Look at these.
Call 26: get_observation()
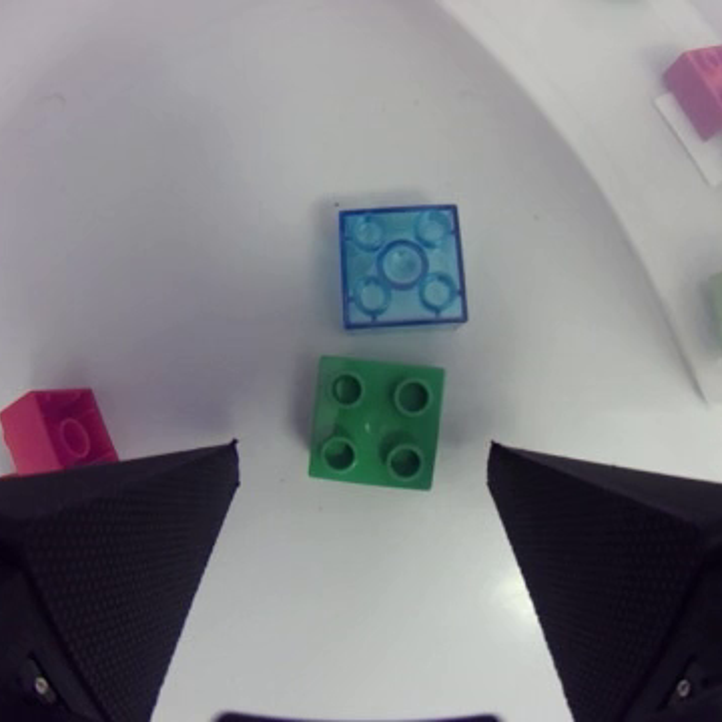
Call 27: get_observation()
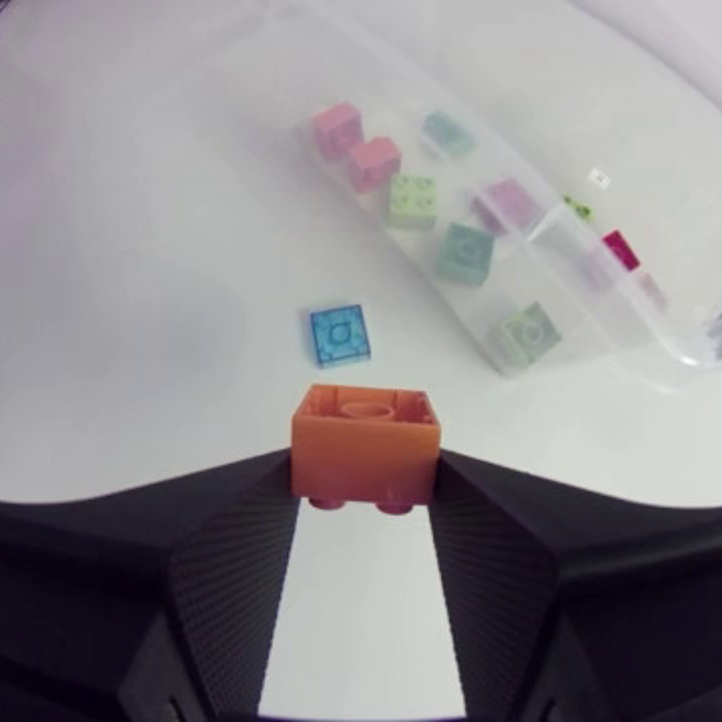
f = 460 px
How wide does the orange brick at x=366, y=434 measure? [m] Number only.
0.029
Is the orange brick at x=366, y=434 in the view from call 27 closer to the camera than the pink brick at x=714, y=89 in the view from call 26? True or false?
True.
